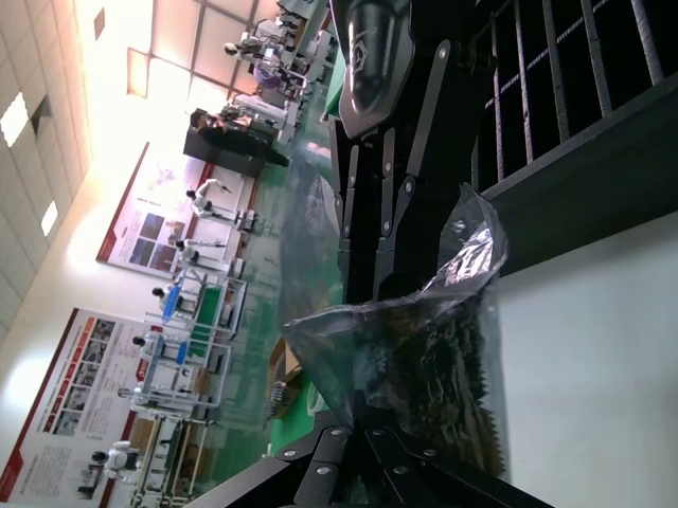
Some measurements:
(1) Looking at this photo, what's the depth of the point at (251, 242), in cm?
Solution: 783.0 cm
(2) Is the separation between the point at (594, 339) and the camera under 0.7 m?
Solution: yep
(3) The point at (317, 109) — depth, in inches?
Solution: 232.6 in
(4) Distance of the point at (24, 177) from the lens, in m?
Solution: 5.747 m
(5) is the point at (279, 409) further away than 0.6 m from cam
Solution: yep
